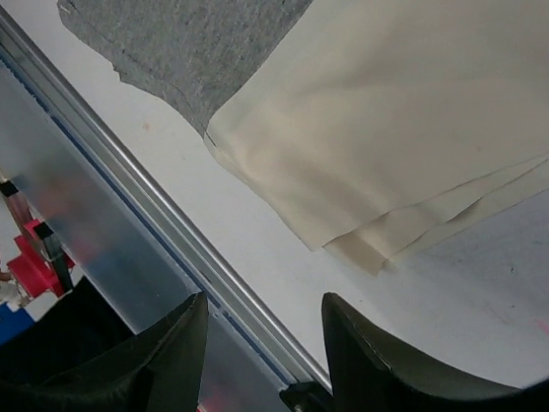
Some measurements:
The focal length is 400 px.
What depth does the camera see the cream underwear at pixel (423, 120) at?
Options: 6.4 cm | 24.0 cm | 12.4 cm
12.4 cm
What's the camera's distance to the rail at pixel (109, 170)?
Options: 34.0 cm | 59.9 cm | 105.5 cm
34.0 cm
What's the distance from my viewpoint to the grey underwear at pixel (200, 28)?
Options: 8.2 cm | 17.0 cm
17.0 cm
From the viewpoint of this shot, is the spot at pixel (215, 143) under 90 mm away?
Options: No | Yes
No
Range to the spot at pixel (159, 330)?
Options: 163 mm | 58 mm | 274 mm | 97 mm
97 mm
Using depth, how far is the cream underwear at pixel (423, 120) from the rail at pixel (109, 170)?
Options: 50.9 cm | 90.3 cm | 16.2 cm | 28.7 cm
28.7 cm
